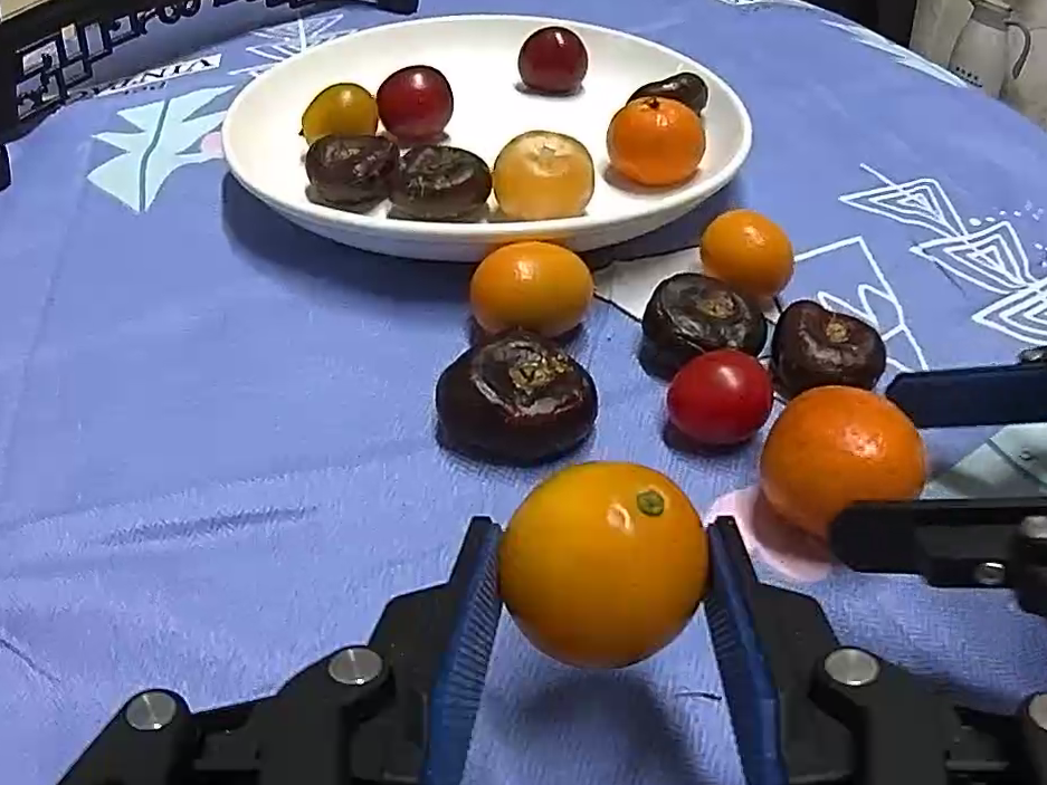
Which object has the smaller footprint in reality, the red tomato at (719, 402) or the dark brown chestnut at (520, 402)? the red tomato
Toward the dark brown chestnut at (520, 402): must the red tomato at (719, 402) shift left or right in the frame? left
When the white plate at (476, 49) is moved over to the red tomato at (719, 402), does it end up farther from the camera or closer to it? closer
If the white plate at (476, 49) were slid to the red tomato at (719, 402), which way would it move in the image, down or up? down
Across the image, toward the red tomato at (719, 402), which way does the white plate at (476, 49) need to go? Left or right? right
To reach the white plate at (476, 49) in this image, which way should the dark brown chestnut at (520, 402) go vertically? up
